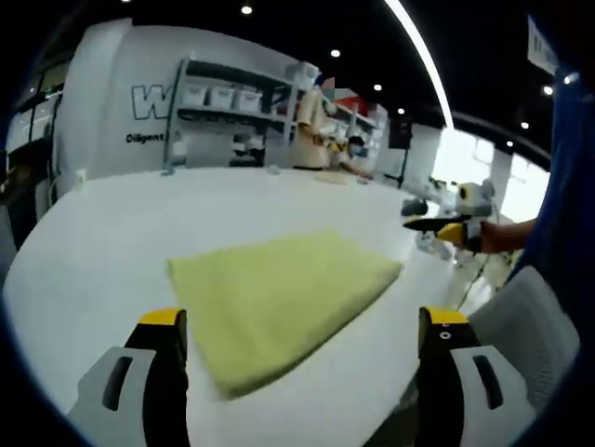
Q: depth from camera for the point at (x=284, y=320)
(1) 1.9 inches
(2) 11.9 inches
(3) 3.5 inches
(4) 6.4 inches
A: (4) 6.4 inches
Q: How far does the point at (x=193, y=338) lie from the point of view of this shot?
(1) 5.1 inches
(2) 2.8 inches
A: (1) 5.1 inches
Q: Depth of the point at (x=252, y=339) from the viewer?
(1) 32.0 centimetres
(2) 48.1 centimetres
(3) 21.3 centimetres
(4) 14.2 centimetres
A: (4) 14.2 centimetres
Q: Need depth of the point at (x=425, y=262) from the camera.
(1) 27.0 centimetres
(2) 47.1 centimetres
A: (1) 27.0 centimetres
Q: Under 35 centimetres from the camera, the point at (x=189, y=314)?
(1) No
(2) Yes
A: (2) Yes
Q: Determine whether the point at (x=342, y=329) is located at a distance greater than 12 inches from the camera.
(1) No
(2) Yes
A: (1) No
